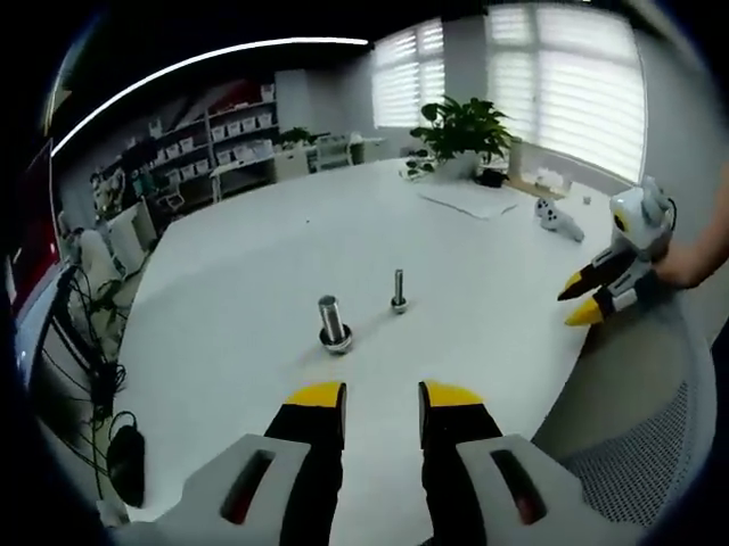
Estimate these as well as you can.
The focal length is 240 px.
How far off is the thick stud at column 332, row 321 from whoever took this picture, in meters? Roughly is fine. 0.24
How far away does the white table at column 285, row 245 sit from the point where this was shot, in meters? Roughly is fine. 0.48
How far from the spot at pixel column 362, row 150 is the white table at column 285, row 245, in meters? Roughly is fine. 2.97
Any idea how far the thin bolt at column 399, row 289 is from the spot at pixel column 428, row 231, in meters? Roughly is fine. 0.24
Tell me if the thin bolt at column 399, row 289 is beyond 0.1 m from the camera. (yes/no) Yes
Camera-to-spot at pixel column 179, row 183 range, in meters? Roughly is fine. 2.73
Could you estimate how far the spot at pixel column 357, row 309 is from the camera, in meters? Roughly is fine. 0.31
